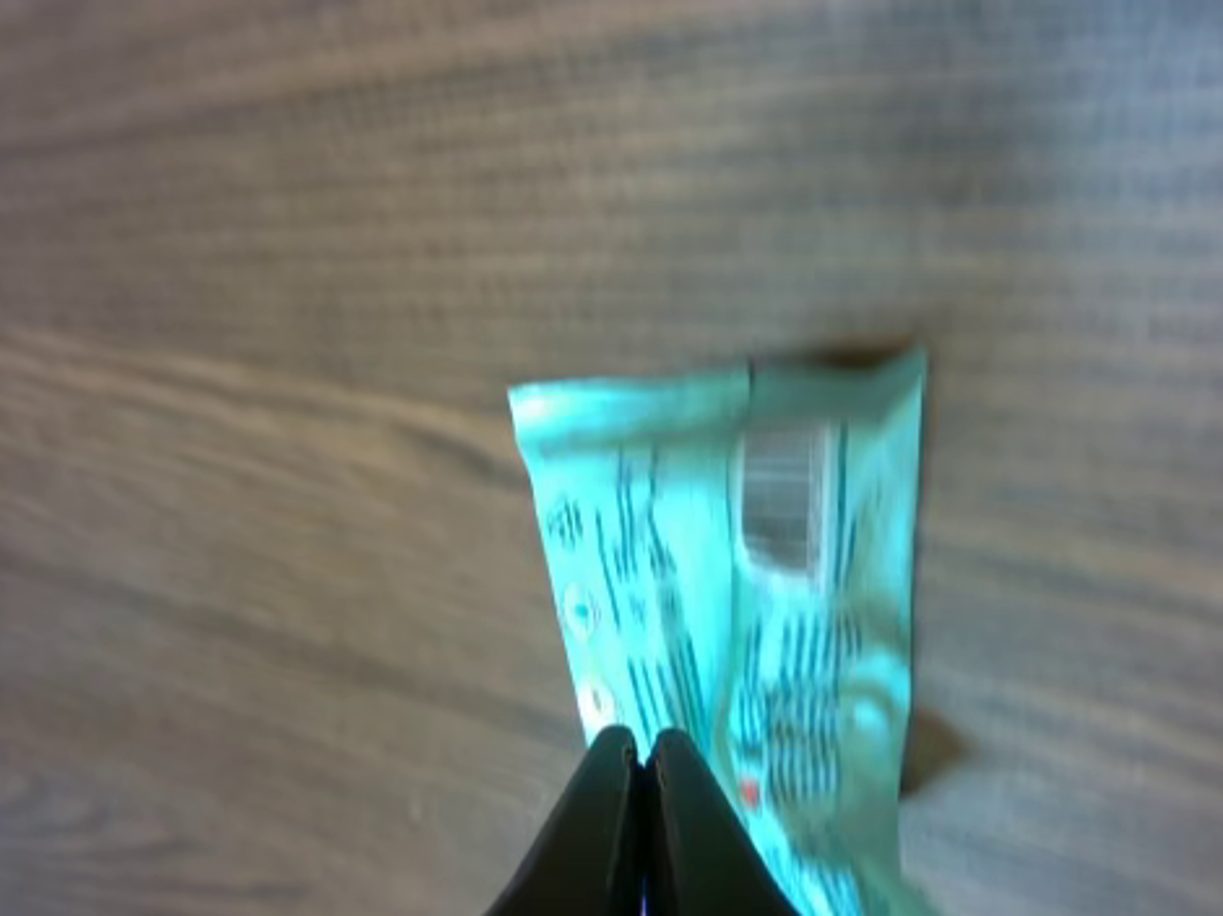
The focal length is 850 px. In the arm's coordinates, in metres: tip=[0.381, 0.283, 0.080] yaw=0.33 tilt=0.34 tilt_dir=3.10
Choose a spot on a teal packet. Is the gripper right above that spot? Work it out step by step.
Teal packet: pixel (727, 480)
Where the gripper would land: (766, 528)
Gap right in the image ~ -0.008 m
Gap up in the image ~ 0.009 m
Image right, in the arm's axes = (cos(yaw), sin(yaw)) = (cos(0.33), sin(0.33)) = (0.946, 0.324)
Image up, in the arm's axes = (-sin(yaw), cos(yaw)) = (-0.324, 0.946)
Move = gap right * image right + gap up * image up = -0.008 * (0.946, 0.324) + 0.009 * (-0.324, 0.946) = (-0.010, 0.006) m
New position = tip + move = (0.381, 0.283) + (-0.010, 0.006) = (0.371, 0.289) m
Distance to move = sqrt((-0.010)**2 + 0.006**2) = 0.012 m
Lined up (within 0.02 m)? 0.012 < 0.02, so yes
